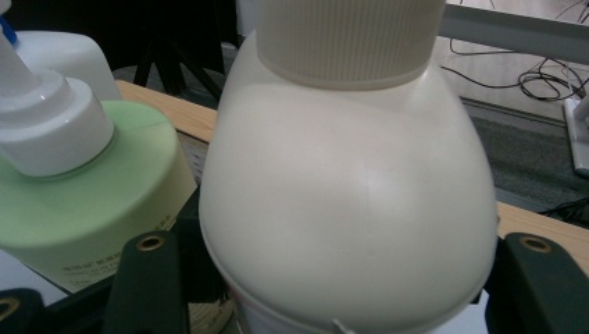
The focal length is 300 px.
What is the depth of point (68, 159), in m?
0.105
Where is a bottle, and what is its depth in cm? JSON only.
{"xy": [96, 180], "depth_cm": 11.0}
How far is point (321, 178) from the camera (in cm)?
6.1
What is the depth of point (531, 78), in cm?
157.1
